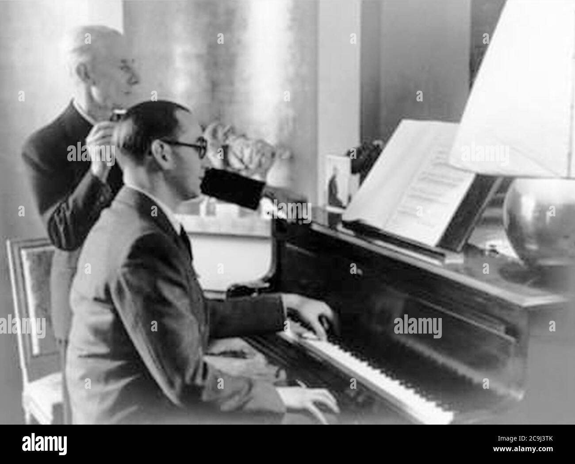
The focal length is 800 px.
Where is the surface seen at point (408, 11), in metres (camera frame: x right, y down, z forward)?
(0.28, -0.52, 1.87)

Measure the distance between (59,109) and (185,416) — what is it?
0.72m

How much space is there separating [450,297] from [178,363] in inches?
22.6

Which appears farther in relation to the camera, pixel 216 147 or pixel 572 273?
pixel 216 147

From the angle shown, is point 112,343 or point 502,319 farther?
point 112,343

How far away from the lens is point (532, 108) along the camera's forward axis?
4.70 feet

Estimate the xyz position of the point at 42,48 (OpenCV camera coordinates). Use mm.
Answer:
(-533, -399, 1730)

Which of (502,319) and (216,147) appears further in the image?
(216,147)

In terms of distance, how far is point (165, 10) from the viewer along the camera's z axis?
1.77 m

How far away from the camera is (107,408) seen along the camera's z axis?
5.61ft

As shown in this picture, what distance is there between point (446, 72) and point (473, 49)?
80 millimetres

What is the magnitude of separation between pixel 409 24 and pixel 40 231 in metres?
0.97

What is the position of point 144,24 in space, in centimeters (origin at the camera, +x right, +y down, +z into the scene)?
(-31, -46, 175)

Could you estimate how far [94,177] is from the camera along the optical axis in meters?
1.70

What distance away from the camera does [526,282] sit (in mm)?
1446

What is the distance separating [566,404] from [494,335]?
324 millimetres

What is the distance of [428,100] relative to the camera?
74.4 inches

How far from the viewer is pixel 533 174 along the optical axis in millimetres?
1424

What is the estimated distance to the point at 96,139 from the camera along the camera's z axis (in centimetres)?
170

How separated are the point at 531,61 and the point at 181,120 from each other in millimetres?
728

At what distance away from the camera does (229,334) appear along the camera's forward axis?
5.84 feet
